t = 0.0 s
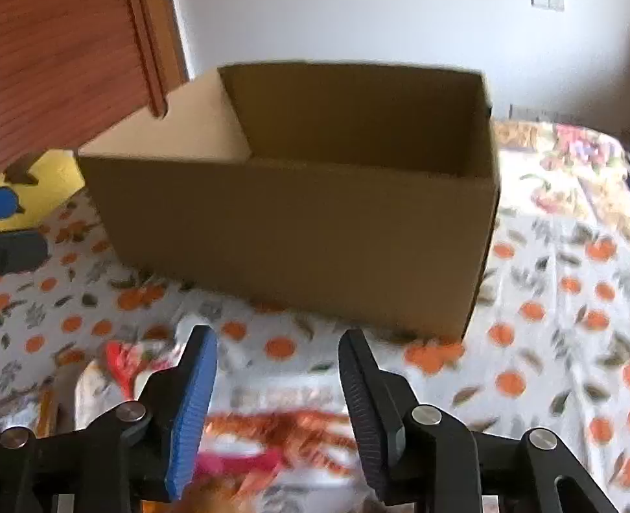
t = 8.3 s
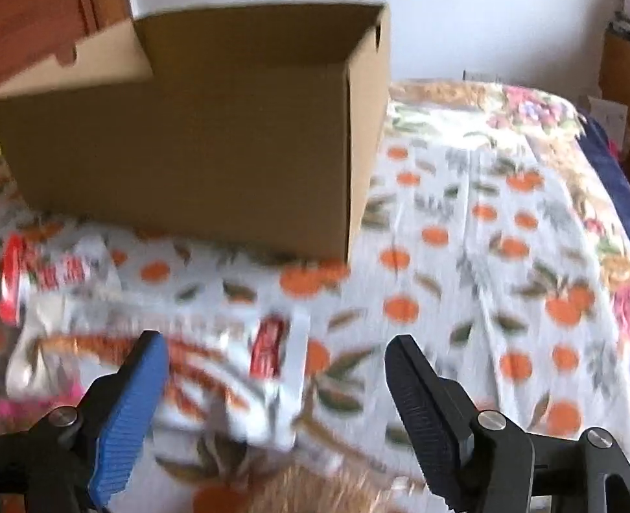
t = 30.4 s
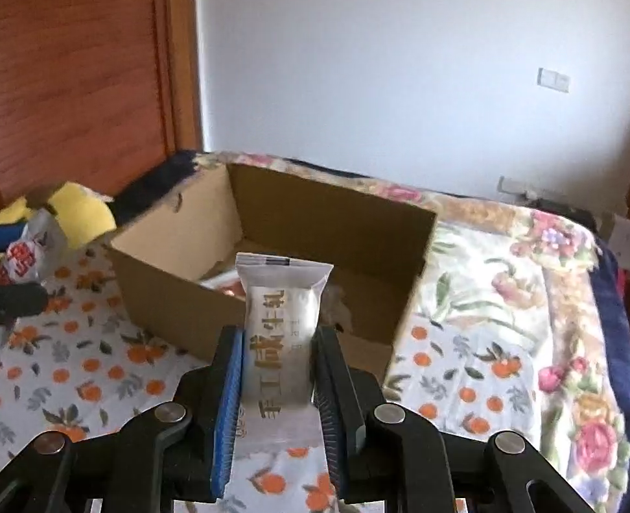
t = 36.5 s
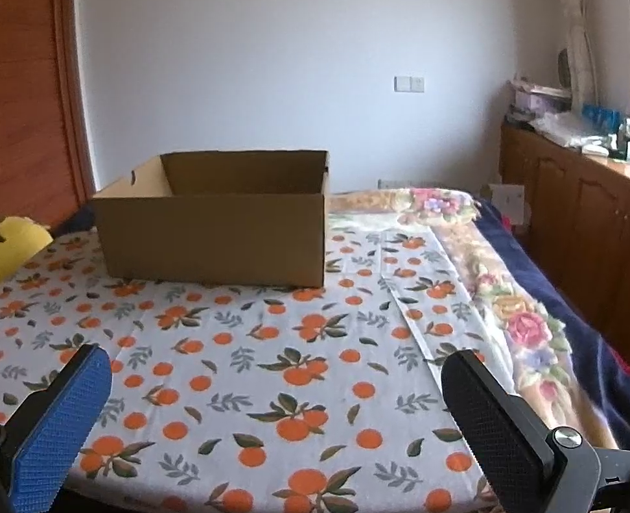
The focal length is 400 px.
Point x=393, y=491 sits 24.6 cm from the camera.
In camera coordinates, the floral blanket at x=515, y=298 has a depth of 89.6 cm.
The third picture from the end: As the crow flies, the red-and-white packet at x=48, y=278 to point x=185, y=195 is 11.1 cm.
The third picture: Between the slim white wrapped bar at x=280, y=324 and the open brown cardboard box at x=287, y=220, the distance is 44.6 cm.
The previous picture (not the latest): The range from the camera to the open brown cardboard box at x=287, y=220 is 55.3 cm.
